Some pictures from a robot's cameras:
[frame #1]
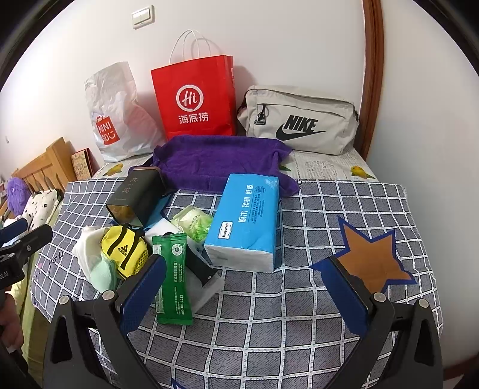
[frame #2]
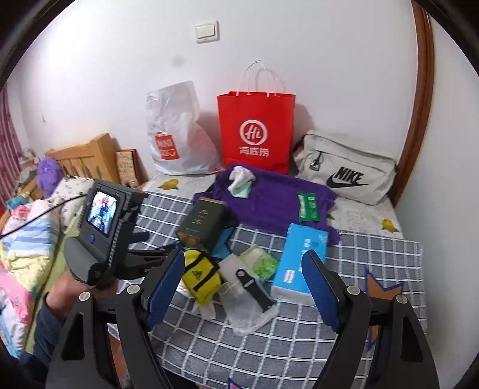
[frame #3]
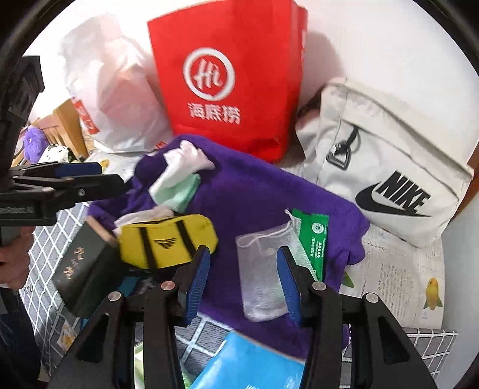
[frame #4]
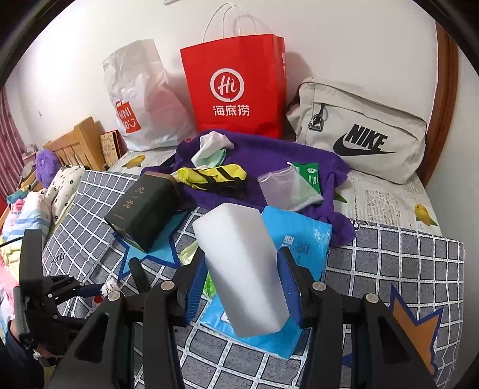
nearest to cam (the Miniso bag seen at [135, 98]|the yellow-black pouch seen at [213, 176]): The yellow-black pouch.
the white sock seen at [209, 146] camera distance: 37.6 cm.
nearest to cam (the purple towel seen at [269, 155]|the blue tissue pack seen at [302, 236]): The blue tissue pack.
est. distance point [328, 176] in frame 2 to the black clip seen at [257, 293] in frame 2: 40.2 cm.
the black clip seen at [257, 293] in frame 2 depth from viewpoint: 30.7 cm.
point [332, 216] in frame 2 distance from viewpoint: 48.2 cm.
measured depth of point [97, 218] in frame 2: 17.2 cm.
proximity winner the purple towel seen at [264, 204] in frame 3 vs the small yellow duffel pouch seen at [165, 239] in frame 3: The small yellow duffel pouch.
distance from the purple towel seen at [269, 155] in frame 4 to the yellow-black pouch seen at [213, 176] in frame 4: 17.0 cm.
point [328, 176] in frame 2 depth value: 52.0 cm.
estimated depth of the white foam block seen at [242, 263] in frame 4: 10.0 cm.
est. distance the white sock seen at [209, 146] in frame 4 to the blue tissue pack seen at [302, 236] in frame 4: 28.0 cm.
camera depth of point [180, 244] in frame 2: 41.4 cm.
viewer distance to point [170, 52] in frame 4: 40.9 cm.
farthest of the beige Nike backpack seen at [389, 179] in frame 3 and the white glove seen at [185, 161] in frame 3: The white glove.
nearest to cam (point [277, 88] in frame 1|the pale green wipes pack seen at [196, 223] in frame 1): The pale green wipes pack seen at [196, 223] in frame 1.
